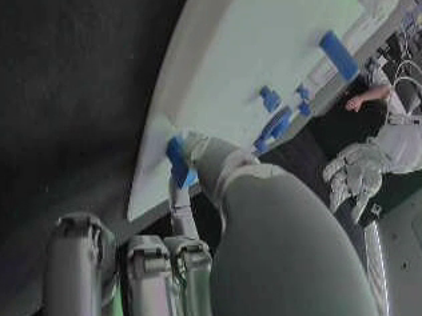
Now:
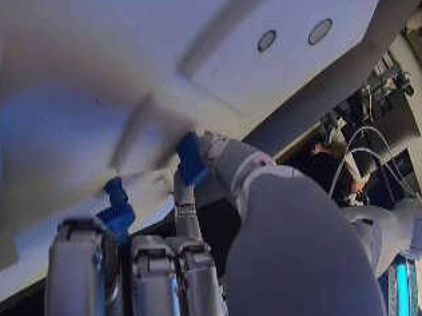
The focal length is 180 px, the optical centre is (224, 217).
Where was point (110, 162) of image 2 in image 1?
[309, 72]
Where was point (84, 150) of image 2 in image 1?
[312, 62]
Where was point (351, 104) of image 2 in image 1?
[389, 43]
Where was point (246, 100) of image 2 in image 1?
[349, 50]
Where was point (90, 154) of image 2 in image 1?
[311, 65]
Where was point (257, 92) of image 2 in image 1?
[353, 46]
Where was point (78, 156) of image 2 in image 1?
[310, 65]
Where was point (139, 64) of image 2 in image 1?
[338, 35]
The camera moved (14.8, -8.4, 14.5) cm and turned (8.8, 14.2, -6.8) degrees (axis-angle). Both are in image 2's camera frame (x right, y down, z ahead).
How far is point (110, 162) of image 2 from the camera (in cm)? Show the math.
Same point in image 1: (309, 72)
Lens distortion: too large to triangulate
Depth by eye ≈ 9.8 cm
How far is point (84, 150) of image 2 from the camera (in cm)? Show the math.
Same point in image 1: (312, 62)
Lens distortion: too large to triangulate
Depth by eye ≈ 7.4 cm
